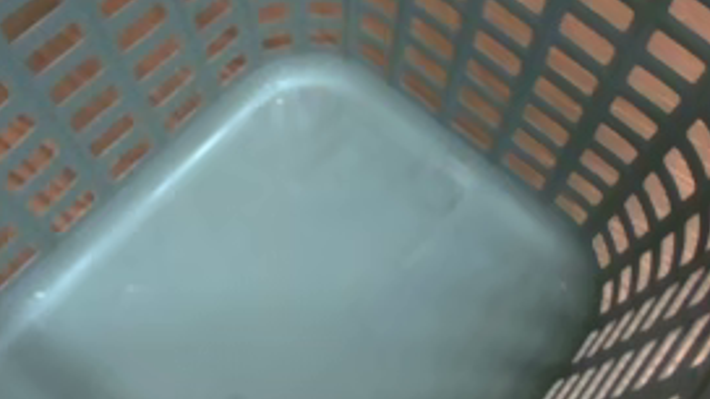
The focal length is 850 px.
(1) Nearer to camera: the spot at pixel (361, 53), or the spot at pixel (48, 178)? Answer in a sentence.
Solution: In this photo, of the spot at pixel (361, 53) and the spot at pixel (48, 178), the one closer to the camera is the spot at pixel (48, 178).
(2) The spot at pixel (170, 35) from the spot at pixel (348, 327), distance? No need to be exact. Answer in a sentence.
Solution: As the crow flies, the spot at pixel (170, 35) to the spot at pixel (348, 327) is 16cm.
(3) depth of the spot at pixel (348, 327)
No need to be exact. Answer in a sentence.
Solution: In this image, the depth of the spot at pixel (348, 327) is roughly 44cm.
